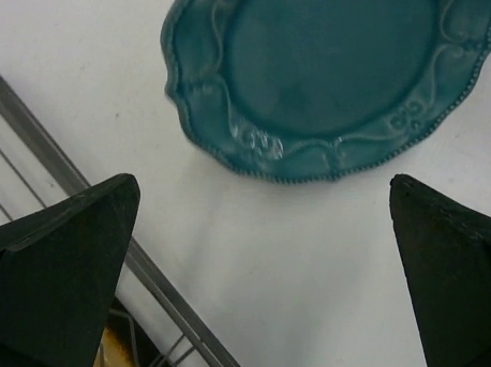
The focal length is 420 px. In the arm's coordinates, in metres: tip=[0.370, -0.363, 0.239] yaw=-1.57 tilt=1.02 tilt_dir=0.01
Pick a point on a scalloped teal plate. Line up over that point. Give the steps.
Scalloped teal plate: at (323, 44)
Where the gripper would land: (278, 189)
Error right in the picture ≈ 0.030 m
Error up in the picture ≈ 0.078 m
Picture right, in the arm's axes = (cos(yaw), sin(yaw)) = (cos(-1.57), sin(-1.57)) = (0.001, -1.000)
Picture up, in the arm's axes = (-sin(yaw), cos(yaw)) = (1.000, 0.001)
Move = error right × picture right + error up × picture up = 0.030 × (0.001, -1.000) + 0.078 × (1.000, 0.001) = (0.078, -0.030) m
New position = tip + move = (0.370, -0.363) + (0.078, -0.030) = (0.448, -0.393) m
Distance to move = √(0.078² + (-0.030)²) = 0.084 m
Lined up before the move (within 0.02 m)? 0.084 ≥ 0.02, so no
